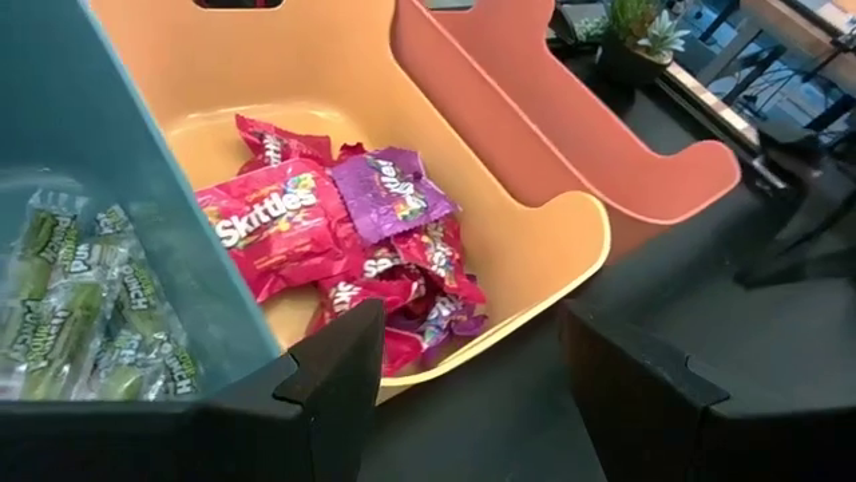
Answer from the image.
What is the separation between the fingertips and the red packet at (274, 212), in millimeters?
178 millimeters
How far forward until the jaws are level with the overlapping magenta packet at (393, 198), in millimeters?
166 millimeters
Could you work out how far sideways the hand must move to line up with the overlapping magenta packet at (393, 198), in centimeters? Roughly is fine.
Left 3 centimeters
